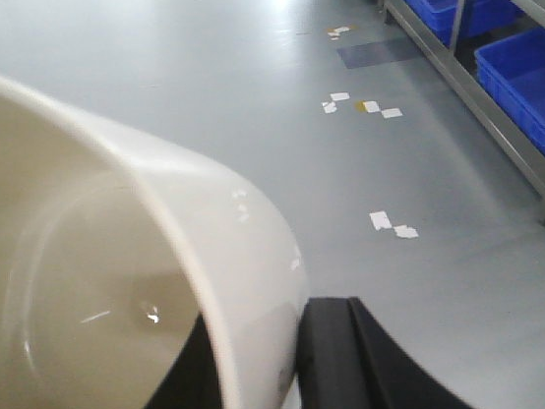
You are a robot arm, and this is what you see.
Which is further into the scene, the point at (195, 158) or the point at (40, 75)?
The point at (40, 75).

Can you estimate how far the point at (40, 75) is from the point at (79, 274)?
Approx. 7.9 feet.

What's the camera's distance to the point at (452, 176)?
Approx. 5.1 feet.

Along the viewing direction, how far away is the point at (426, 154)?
Approx. 5.4 feet.

